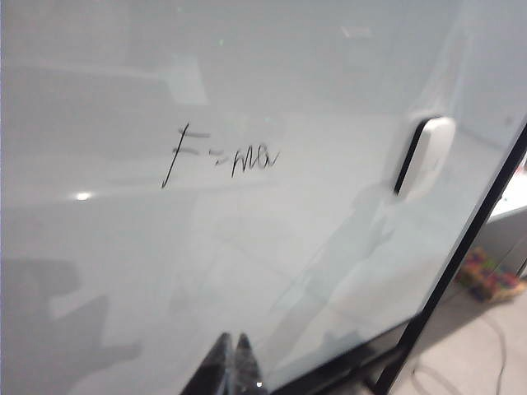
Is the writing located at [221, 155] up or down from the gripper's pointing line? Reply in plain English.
It's down.

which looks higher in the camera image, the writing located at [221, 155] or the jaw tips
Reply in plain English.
In the camera image, the writing located at [221, 155] appears higher than the jaw tips.

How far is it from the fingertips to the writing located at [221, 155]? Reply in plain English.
I estimate 25.5 centimetres.

